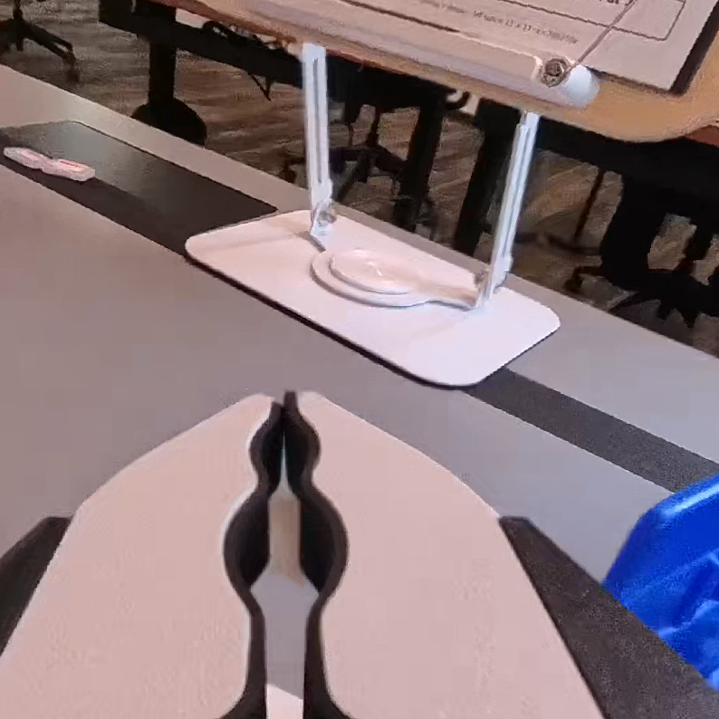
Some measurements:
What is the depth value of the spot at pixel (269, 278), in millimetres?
480mm
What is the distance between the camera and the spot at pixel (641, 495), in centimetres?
36.1cm
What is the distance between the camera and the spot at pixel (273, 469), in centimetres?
11.7cm
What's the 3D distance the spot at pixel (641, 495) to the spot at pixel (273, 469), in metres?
0.290m
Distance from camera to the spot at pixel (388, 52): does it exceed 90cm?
No
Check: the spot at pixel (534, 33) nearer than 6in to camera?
No
